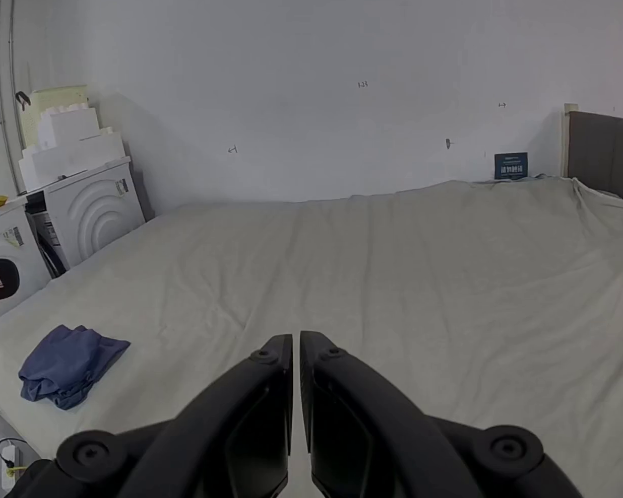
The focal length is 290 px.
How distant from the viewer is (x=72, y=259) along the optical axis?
0.956m

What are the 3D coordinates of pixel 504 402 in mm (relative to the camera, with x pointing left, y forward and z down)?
(-262, 303, 219)

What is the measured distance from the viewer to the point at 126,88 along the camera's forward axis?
1211 millimetres

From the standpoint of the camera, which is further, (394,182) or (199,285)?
(394,182)

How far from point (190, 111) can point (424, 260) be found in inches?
49.25

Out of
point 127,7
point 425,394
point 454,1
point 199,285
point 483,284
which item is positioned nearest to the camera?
point 425,394

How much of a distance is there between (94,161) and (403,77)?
149.9 cm

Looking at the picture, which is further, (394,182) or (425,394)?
(394,182)

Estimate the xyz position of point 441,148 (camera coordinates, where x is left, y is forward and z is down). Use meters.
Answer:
(-0.564, 1.098, -0.414)

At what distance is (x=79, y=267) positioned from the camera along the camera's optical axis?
85.9cm

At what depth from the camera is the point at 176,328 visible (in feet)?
1.803

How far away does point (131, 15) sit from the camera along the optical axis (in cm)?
99.3

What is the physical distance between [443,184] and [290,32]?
3.045 ft

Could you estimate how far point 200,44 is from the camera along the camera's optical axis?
104.6cm

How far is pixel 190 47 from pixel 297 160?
787mm

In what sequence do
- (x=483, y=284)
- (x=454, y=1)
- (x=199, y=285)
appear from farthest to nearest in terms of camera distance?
(x=454, y=1) > (x=199, y=285) > (x=483, y=284)

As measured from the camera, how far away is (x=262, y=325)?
539 millimetres

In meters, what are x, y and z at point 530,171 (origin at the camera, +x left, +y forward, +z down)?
(-1.015, 1.045, -0.320)

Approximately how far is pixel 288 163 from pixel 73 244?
1.045m

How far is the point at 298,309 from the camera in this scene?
567 mm

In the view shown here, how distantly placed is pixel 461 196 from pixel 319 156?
2.048ft

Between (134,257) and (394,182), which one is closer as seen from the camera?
(134,257)

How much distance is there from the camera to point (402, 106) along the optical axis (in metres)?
1.051
